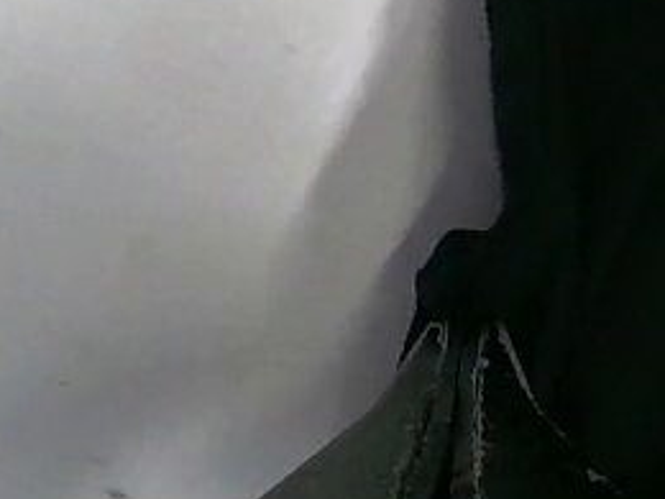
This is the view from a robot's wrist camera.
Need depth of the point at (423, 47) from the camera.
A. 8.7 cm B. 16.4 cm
B
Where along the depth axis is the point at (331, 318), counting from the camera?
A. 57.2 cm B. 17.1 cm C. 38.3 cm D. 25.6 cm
B
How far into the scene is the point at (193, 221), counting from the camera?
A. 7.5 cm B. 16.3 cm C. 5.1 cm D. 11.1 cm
B
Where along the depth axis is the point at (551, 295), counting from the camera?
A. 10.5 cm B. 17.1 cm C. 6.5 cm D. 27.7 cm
B
